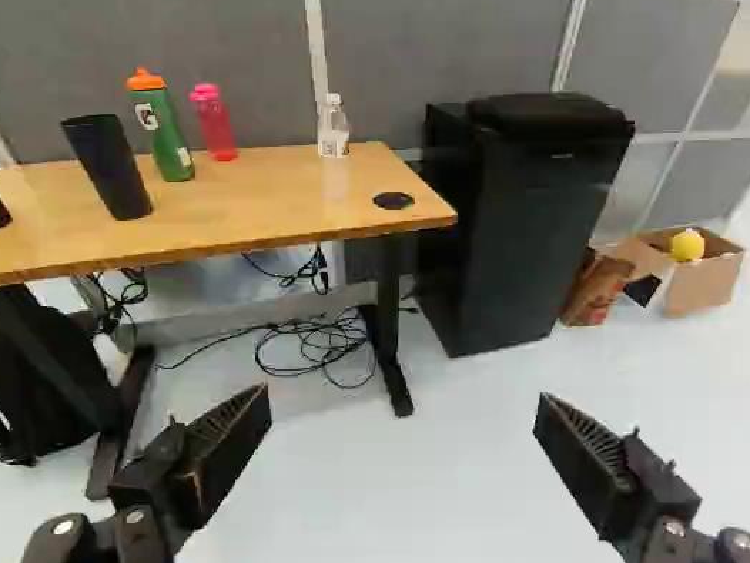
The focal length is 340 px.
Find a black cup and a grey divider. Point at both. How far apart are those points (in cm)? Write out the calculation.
Black cup: pixel (96, 136), depth: about 55.3 cm
Grey divider: pixel (419, 34), depth: about 102.7 cm
Gap in the image plane: about 80.2 cm
Depth gap = 102.7 - 55.3 = 47.4 cm
Straight-line distance = sqrt(gap in the image plane^2 + depth gap^2) = sqrt(80.2^2 + 47.4^2) = 93.2 cm
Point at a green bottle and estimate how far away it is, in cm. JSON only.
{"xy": [156, 114], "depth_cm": 71.6}
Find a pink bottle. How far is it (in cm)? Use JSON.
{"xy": [210, 107], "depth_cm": 84.9}
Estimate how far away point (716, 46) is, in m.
1.367
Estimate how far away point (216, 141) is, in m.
0.903
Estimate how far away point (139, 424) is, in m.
1.086
